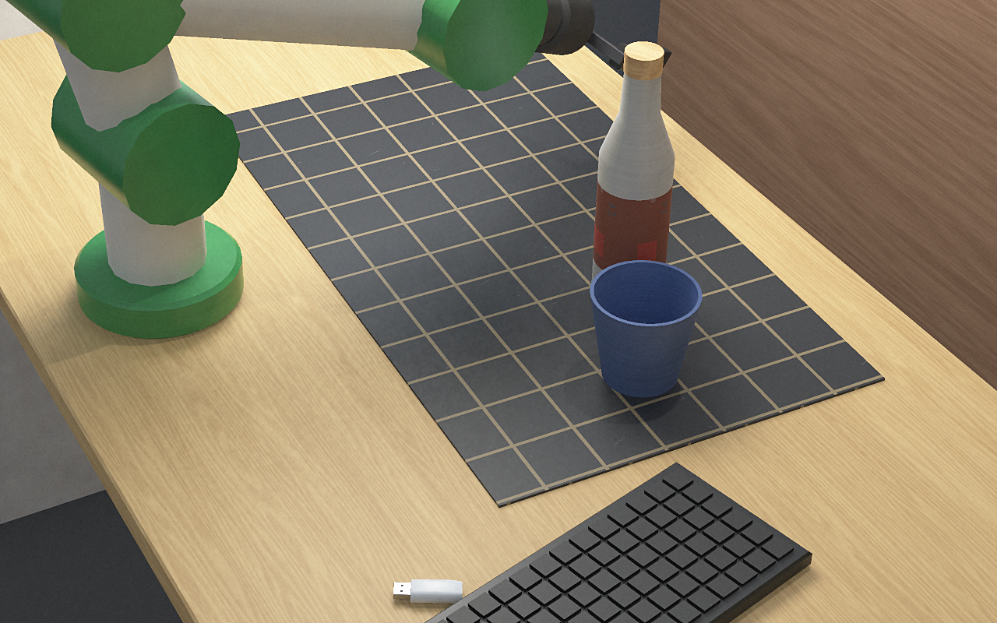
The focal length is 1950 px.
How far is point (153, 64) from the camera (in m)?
1.448
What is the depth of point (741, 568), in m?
1.339
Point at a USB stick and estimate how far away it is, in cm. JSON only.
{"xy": [429, 591], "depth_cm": 132.6}
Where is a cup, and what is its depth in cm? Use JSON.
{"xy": [642, 346], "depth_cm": 146.8}
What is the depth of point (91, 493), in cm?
233.1
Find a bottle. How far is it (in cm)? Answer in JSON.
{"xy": [635, 168], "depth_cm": 150.8}
